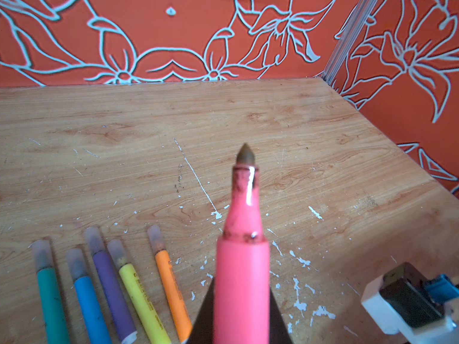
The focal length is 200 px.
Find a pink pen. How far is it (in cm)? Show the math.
Location: (242, 247)
Edge pixels: (216, 250), (269, 251)
Apparent size = √((269 - 216)² + (251 - 250)²) = 53 px
True size ≈ 1.4 cm
Depth = focal length · true size / apparent size = 200 · 1.4 / 53 = 5.3 cm
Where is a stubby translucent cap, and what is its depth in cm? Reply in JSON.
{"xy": [40, 246], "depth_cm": 23.5}
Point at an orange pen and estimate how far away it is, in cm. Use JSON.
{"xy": [183, 323], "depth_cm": 21.6}
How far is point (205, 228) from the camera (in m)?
0.298
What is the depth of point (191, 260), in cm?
26.8
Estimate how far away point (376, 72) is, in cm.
63.6
